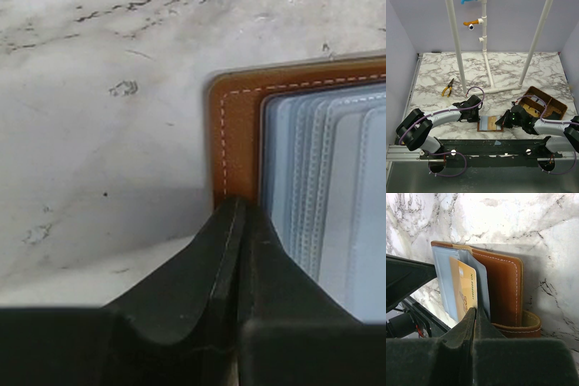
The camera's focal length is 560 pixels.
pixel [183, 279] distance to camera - 9.4 cm
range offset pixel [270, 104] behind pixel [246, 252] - 2.5 cm
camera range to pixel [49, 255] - 14.9 cm
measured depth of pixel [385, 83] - 13.6 cm
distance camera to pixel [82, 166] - 13.7 cm
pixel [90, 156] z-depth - 13.6 cm
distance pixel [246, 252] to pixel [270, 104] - 4.1 cm
